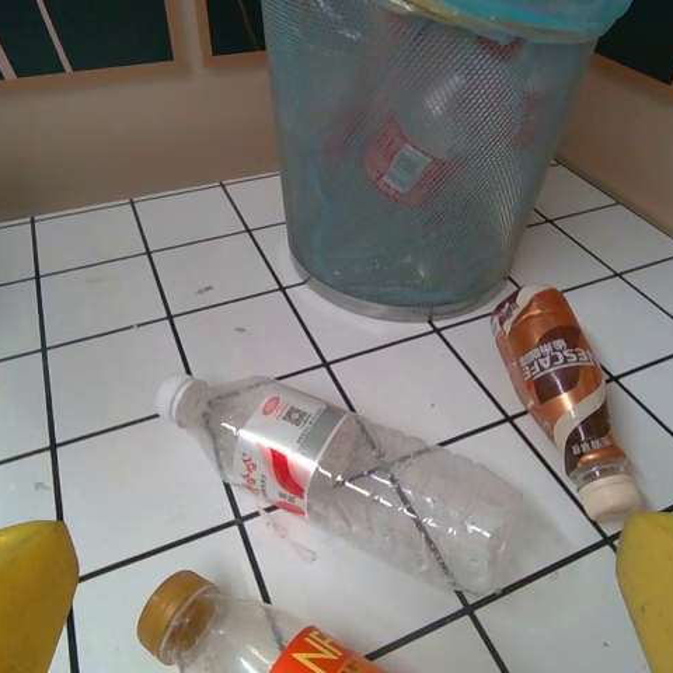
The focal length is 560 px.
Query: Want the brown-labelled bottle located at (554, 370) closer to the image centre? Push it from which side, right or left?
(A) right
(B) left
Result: A
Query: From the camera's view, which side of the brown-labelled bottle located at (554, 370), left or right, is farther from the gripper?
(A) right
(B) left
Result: A
